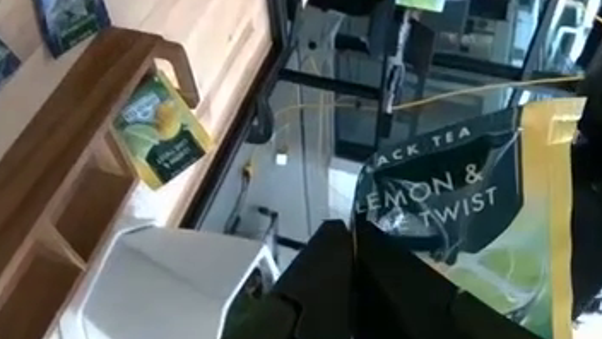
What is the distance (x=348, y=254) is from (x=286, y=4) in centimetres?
73.1

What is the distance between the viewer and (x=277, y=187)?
14.795 ft

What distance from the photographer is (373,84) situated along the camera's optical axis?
3896 millimetres

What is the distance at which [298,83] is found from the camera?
12.373ft

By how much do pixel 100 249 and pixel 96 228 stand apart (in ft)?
0.050

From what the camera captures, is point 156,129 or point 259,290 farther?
point 259,290

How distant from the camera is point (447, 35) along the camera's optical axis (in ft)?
14.626

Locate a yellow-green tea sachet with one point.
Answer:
[481, 223]

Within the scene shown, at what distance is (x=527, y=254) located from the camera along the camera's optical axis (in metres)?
0.116

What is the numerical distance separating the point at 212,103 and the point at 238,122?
0.080m

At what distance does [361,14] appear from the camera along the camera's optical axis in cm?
324.9

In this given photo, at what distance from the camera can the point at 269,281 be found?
19.82 inches

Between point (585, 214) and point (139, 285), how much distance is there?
33.3 centimetres

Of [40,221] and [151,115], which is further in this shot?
[151,115]

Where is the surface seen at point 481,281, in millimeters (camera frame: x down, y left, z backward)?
(23, -37, -115)

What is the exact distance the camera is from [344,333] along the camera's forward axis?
64 mm

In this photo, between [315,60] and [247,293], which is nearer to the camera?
[247,293]

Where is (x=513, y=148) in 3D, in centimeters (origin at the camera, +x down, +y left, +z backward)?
(-0.4, -4.3, -11.1)
